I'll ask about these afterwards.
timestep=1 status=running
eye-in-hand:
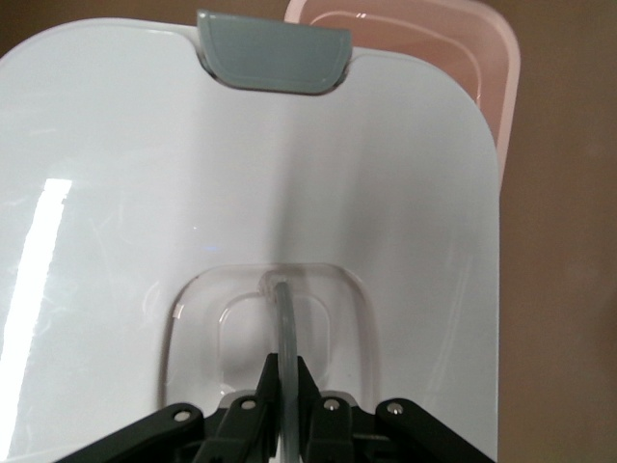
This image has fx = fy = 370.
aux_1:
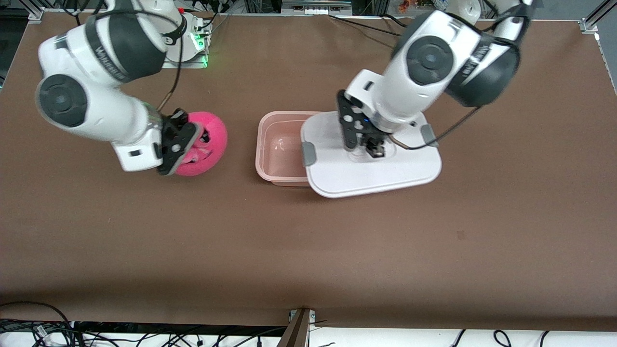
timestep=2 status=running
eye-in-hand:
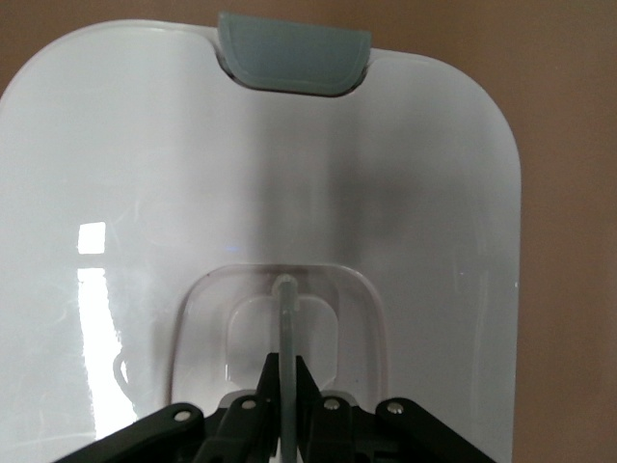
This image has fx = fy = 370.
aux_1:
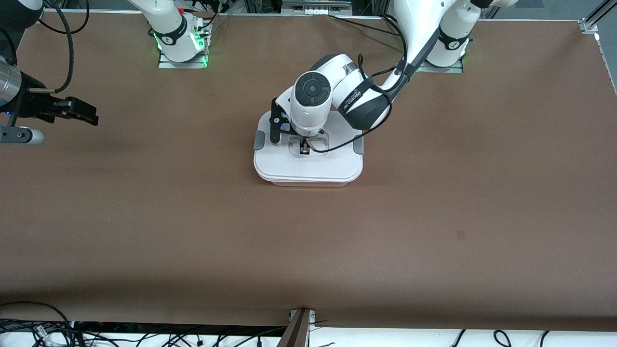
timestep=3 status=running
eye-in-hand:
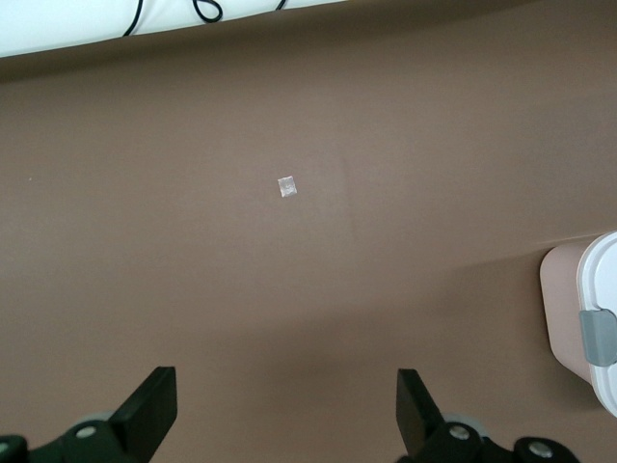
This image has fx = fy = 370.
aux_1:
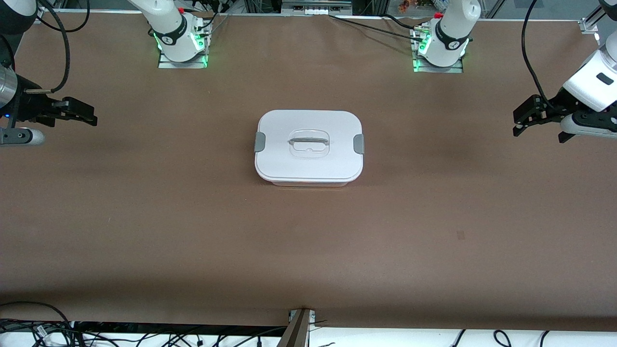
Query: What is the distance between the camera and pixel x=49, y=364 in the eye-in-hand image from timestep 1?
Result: 0.150 m
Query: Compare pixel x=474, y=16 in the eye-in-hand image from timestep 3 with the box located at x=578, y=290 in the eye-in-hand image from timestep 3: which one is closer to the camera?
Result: the box located at x=578, y=290 in the eye-in-hand image from timestep 3
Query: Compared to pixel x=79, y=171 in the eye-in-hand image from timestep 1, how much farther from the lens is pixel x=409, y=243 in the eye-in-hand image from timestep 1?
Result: 0.030 m
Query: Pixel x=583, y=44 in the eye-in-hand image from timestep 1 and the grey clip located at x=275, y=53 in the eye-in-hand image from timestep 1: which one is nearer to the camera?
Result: the grey clip located at x=275, y=53 in the eye-in-hand image from timestep 1
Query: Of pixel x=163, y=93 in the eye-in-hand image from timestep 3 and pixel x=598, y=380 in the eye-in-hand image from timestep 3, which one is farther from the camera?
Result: pixel x=163, y=93 in the eye-in-hand image from timestep 3
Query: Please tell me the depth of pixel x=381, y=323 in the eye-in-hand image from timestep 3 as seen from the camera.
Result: 0.586 m
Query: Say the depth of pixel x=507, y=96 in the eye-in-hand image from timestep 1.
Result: 0.362 m
